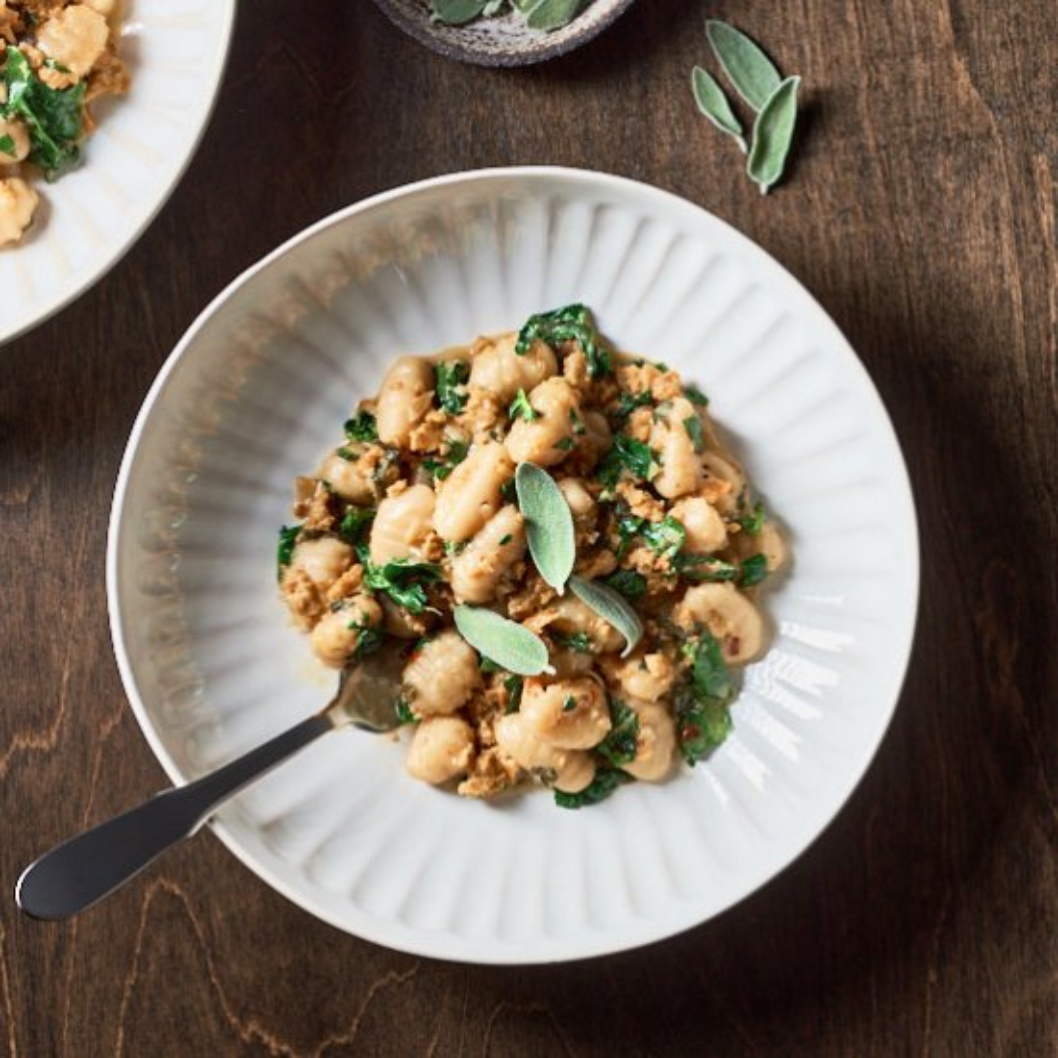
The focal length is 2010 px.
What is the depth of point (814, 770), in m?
0.632
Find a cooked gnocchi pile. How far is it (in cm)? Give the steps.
Location: (537, 560)
Endpoints: (364, 403), (722, 737)
Apparent span = √((722 − 364)² + (737 − 403)²) = 490 px
True span ≈ 15.3 cm
Distance = focal length × true span / apparent span = 2010 × 15.3 / 490 = 62.8 cm
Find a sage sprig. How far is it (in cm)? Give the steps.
Location: (758, 99)
Endpoints: (716, 20), (780, 179)
Apparent span = √((780 − 716)² + (179 − 20)²) = 171 px
True span ≈ 5.7 cm
Distance = focal length × true span / apparent span = 2010 × 5.7 / 171 = 67.0 cm
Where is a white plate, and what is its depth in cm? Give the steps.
Location: (299, 412)
Endpoints: (154, 389), (876, 741)
Apparent span = √((876 − 154)² + (741 − 389)²) = 803 px
True span ≈ 25.6 cm
Distance = focal length × true span / apparent span = 2010 × 25.6 / 803 = 64.1 cm
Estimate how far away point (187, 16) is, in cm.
65.0
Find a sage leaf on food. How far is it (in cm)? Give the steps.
Location: (547, 524)
Endpoints: (529, 464), (564, 589)
Apparent span = √((564 − 529)² + (589 − 464)²) = 130 px
True span ≈ 3.9 cm
Distance = focal length × true span / apparent span = 2010 × 3.9 / 130 = 60.3 cm
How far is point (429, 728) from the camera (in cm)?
63.1
